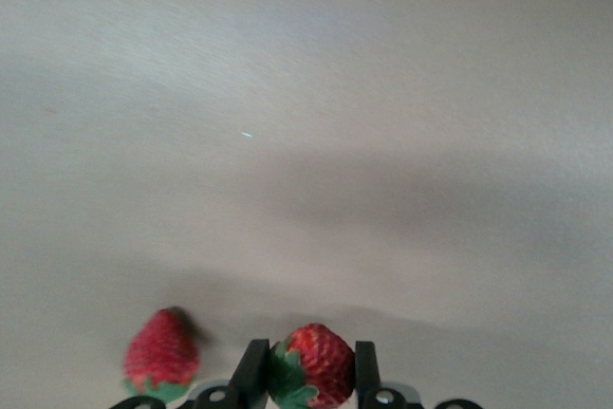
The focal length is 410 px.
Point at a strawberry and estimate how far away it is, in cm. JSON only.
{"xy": [311, 378], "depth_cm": 13.7}
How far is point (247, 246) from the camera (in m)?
0.183
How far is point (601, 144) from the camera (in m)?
0.171
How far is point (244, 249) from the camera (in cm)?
18.3
